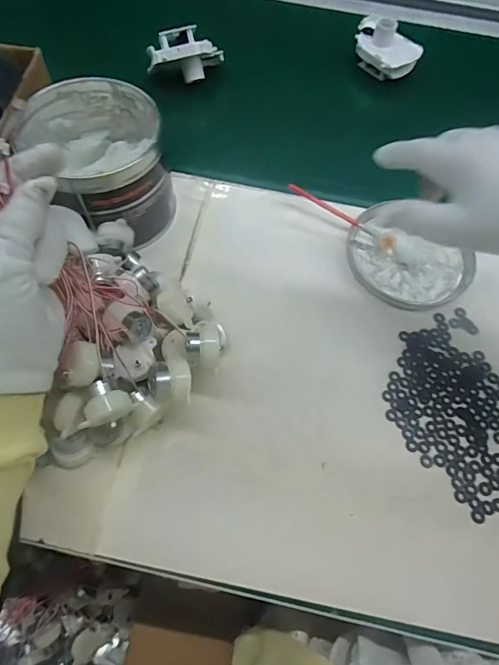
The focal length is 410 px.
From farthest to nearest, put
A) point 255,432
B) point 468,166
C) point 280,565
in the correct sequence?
point 255,432, point 280,565, point 468,166

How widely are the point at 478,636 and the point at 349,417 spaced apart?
17.3cm

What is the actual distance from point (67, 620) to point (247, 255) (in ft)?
1.67

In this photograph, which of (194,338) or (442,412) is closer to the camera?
(194,338)

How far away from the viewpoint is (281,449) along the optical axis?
1.132ft

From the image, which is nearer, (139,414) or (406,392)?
(139,414)

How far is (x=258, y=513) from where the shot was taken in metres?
0.32

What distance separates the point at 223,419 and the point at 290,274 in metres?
0.17

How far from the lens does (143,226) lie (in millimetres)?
400

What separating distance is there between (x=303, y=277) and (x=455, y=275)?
0.16 metres

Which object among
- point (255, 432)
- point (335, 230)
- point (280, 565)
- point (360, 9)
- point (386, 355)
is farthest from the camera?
point (360, 9)

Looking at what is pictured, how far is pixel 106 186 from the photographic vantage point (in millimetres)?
360

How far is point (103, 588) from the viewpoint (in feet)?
1.68

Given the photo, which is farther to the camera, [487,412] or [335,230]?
[335,230]

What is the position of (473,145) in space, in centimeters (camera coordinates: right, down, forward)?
(14.6, -12.1, 26.9)

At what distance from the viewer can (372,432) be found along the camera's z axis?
0.35 meters

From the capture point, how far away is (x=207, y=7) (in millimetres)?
808

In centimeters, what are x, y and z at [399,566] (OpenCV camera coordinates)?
(11.3, 17.6, 31.1)

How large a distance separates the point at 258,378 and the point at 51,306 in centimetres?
18.1

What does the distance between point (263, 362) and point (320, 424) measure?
7.5 centimetres

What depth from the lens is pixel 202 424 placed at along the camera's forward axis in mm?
342

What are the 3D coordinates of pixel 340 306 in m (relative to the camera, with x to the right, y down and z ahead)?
(0.091, -0.026, 0.412)

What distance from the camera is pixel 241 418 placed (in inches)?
13.75
